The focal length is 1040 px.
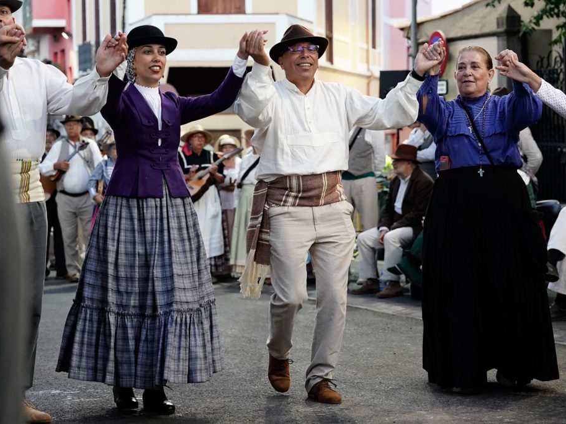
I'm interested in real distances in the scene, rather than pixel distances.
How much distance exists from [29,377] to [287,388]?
1501mm

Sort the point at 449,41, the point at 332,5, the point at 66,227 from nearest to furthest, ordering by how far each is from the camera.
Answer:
the point at 66,227 < the point at 449,41 < the point at 332,5

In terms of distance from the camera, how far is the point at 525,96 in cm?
581

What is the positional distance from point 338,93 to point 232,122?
81.5ft

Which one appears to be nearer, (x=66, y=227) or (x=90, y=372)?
(x=90, y=372)

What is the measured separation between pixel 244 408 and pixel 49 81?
2.01 m

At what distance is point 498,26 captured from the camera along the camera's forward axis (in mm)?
19589

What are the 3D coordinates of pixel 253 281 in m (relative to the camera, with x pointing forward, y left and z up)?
(5.89, 0.17, -0.39)

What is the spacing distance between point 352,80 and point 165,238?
30.9m

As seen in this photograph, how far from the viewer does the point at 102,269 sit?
5.40m

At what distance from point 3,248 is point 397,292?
9471 mm

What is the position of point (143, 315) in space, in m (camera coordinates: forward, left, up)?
(5.35, 0.72, -0.53)

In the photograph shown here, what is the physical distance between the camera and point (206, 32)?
31.1m

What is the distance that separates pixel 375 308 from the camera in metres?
10.1

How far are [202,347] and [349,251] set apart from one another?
111 centimetres

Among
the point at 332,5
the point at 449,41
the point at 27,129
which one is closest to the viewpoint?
the point at 27,129

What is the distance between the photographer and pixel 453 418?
5.30m

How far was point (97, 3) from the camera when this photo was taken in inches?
1477

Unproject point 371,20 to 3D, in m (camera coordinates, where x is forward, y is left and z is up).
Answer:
(39.03, -3.33, 7.21)

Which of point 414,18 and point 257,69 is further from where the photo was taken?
point 414,18

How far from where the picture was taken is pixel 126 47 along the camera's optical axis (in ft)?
16.9

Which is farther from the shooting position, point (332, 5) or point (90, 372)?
point (332, 5)

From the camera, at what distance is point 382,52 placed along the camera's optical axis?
39.4 m
